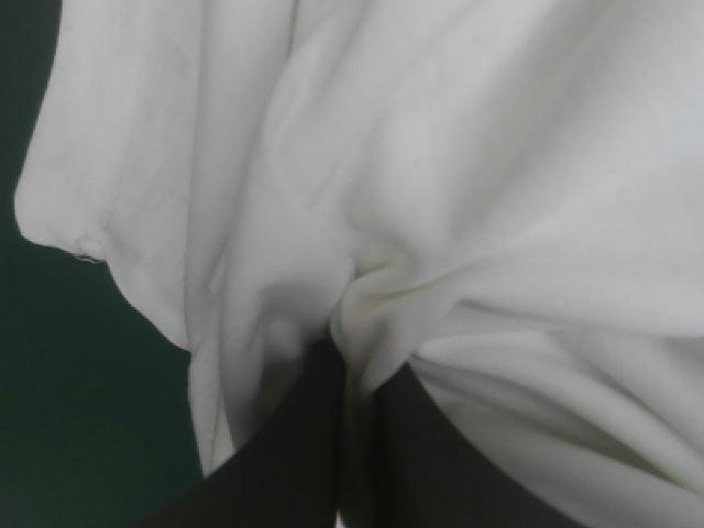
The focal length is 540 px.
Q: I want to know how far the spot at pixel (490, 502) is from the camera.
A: Close to 65 millimetres.
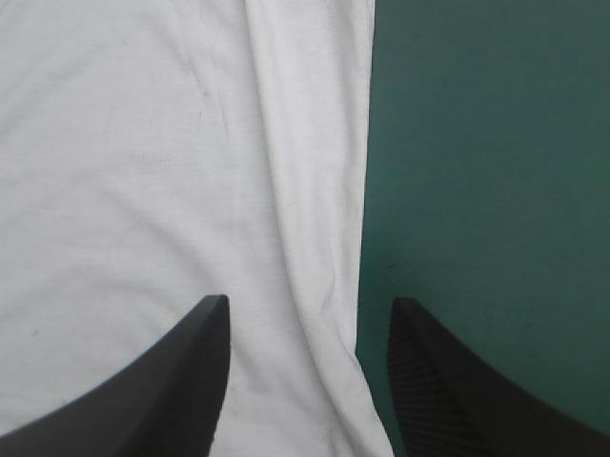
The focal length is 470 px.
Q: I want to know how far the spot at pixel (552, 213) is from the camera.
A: Close to 289 millimetres.
